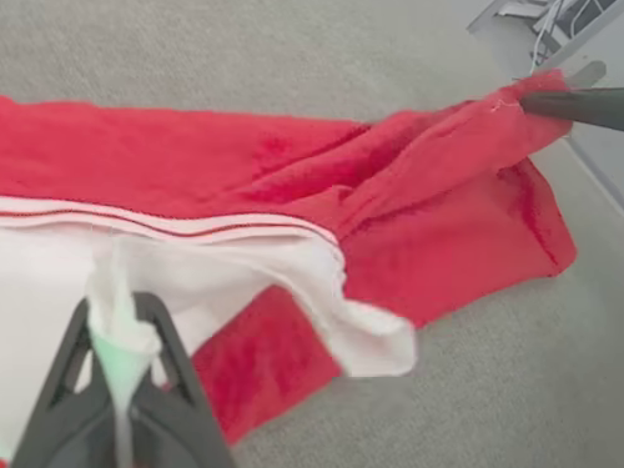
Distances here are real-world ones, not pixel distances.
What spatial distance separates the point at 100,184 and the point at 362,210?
0.459ft

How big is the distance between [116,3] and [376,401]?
0.24 m

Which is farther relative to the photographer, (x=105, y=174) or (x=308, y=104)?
(x=308, y=104)

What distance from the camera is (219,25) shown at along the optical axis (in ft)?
1.21

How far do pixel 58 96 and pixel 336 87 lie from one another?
19.9cm

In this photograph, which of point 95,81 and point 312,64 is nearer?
point 95,81

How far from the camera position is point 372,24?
1.681 ft

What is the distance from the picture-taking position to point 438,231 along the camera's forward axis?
0.36m

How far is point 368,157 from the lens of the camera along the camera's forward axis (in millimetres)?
343

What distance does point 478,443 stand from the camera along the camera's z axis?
0.30m

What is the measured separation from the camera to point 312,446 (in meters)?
0.24

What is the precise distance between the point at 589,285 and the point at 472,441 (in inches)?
7.63

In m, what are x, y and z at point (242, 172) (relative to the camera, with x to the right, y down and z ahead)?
(-0.031, -0.028, 0.281)

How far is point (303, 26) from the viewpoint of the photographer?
1.429 ft

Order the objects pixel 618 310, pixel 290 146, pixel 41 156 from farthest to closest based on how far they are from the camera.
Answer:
pixel 618 310 → pixel 290 146 → pixel 41 156

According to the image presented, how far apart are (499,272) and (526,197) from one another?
8.7cm

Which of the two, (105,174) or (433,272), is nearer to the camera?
(105,174)

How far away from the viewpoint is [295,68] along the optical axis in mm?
387

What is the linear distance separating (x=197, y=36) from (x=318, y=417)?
0.22 m

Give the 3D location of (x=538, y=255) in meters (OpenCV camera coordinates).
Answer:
(0.133, 0.012, 0.423)

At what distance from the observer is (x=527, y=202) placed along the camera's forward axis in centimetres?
44.9

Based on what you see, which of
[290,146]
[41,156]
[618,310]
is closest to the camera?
[41,156]

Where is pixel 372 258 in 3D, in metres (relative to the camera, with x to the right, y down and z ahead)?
(0.028, 0.012, 0.320)
